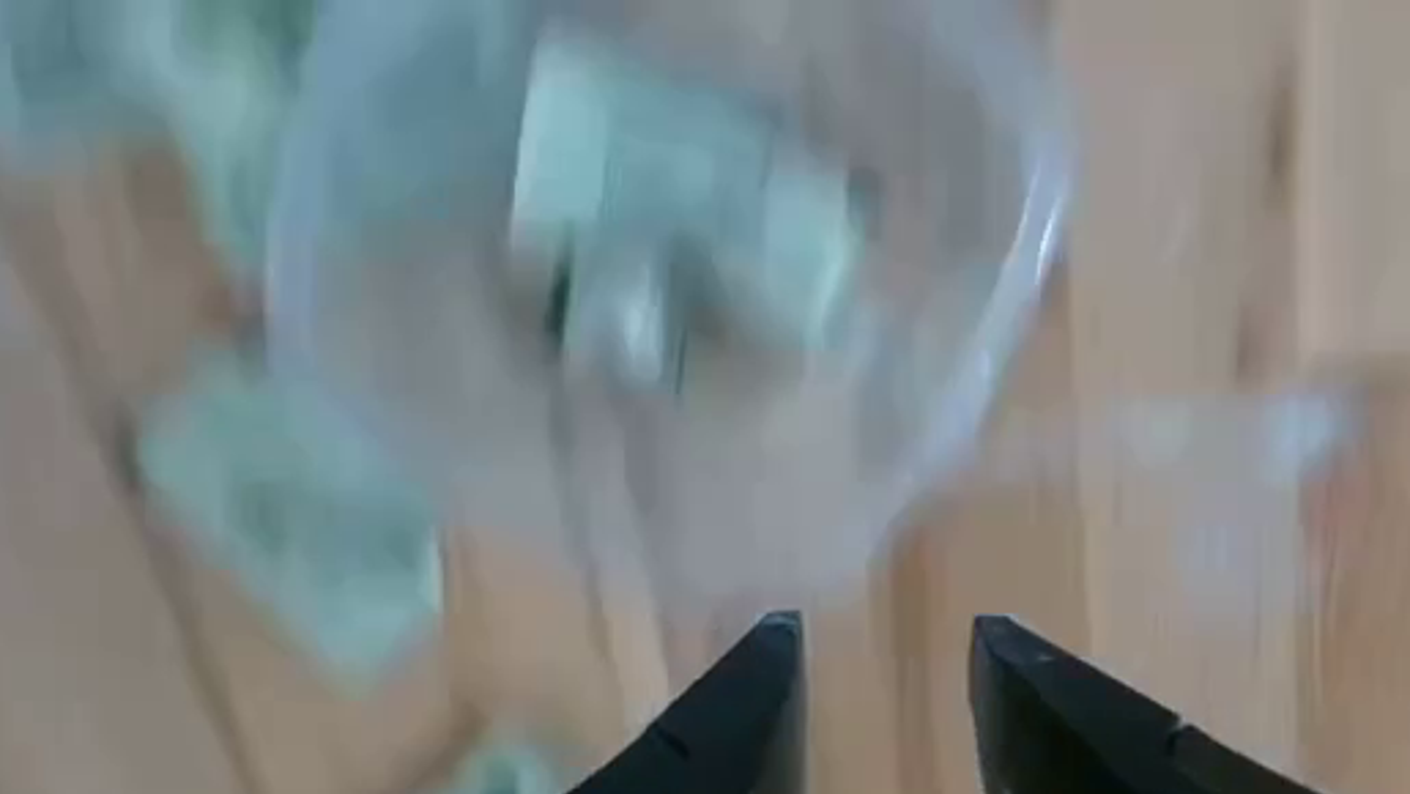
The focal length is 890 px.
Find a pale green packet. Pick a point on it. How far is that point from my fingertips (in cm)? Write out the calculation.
Where the fingertips would meet: at (899, 646), depth ~ 10.9 cm
Pale green packet: at (291, 502), depth ~ 16.7 cm
Ahead = object depth - fingertip depth = 16.7 - 10.9 = 5.8 cm
Right of the fingertips ~ -10.9 cm
Down from the fingertips ~ -1.7 cm
Straight-line distance = sqrt(ahead**2 + right**2 + down**2) = sqrt(5.8**2 + (-10.9)**2 + (-1.7)**2) = 12.5 cm
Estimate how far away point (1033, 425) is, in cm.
17.2
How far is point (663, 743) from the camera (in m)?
0.07
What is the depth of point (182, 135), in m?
0.15
